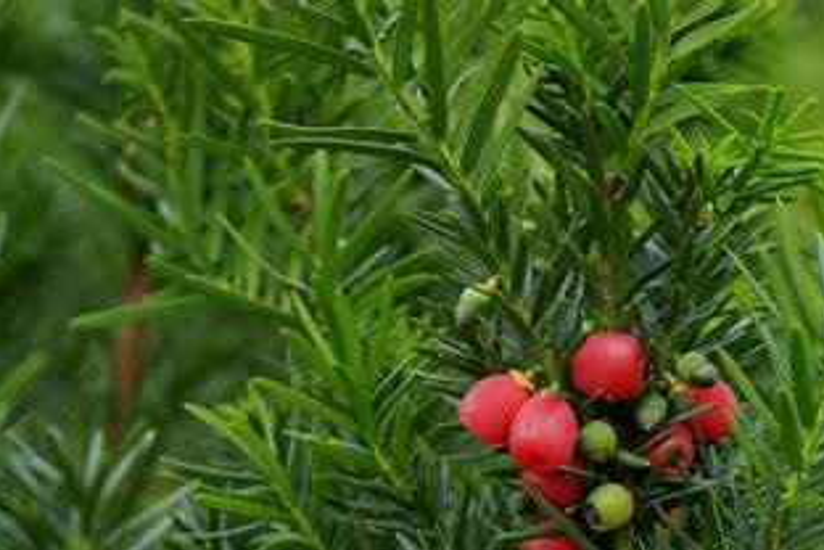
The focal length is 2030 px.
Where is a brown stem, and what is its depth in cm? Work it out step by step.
Pixel: (128, 345)
Edge pixels: (114, 440), (141, 244)
Size in pixels = √((141 − 114)² + (440 − 244)²) = 198 px
Actual size ≈ 5.0 cm
Depth = focal length × actual size / size in pixels = 2030 × 5.0 / 198 = 51.3 cm
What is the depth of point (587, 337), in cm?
31.9
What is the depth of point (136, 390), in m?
0.51
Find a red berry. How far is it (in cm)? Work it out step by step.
Pixel: (542, 434)
Edge pixels: (534, 469), (553, 392)
Size in pixels = √((553 − 534)² + (469 − 392)²) = 79 px
Actual size ≈ 1.2 cm
Depth = focal length × actual size / size in pixels = 2030 × 1.2 / 79 = 30.8 cm
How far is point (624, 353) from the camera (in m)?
0.31
